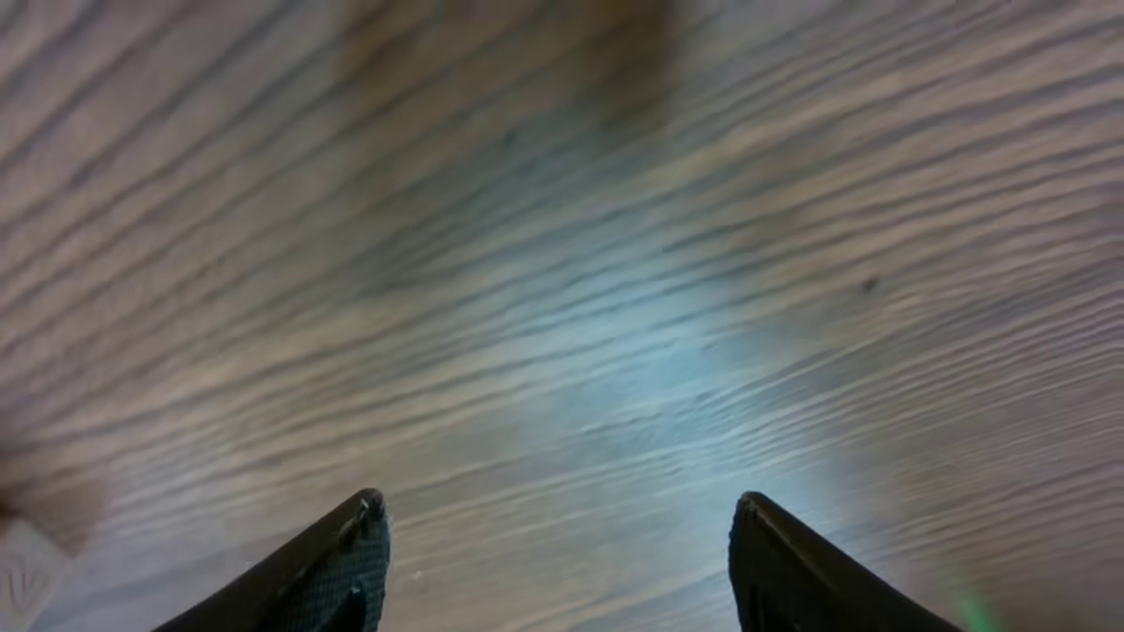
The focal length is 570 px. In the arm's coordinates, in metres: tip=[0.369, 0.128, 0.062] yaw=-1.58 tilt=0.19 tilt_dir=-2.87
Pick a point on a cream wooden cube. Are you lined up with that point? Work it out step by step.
Cream wooden cube: at (32, 560)
Going straight down, the gripper lands at: (544, 300)
Error right in the picture: about -0.190 m
Error up in the picture: about -0.112 m
Picture right, in the arm's axes = (cos(yaw), sin(yaw)) = (cos(-1.58), sin(-1.58)) = (-0.009, -1.000)
Picture up, in the arm's axes = (-sin(yaw), cos(yaw)) = (1.000, -0.009)
Move = error right * picture right + error up * picture up = -0.190 * (-0.009, -1.000) + (-0.112) * (1.000, -0.009) = (-0.110, 0.191) m
Target = tip + move = (0.369, 0.128) + (-0.110, 0.191) = (0.259, 0.319) m
Distance to move = sqrt((-0.110)^2 + 0.191^2) = 0.220 m
Lined up (within 0.02 m)? 0.220 >= 0.02, so no
